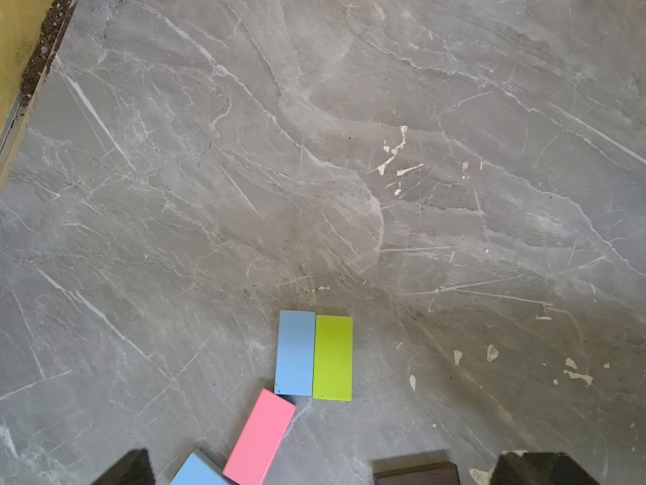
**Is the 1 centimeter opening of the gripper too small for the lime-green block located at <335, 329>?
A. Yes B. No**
A.

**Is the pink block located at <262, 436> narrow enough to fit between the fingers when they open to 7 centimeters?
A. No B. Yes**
B.

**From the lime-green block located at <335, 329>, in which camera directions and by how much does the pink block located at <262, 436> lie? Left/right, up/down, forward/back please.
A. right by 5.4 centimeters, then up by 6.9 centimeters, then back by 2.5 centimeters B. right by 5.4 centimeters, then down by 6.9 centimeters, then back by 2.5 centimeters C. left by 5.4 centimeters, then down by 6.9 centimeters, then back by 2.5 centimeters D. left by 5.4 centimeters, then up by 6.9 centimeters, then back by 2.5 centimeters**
C.

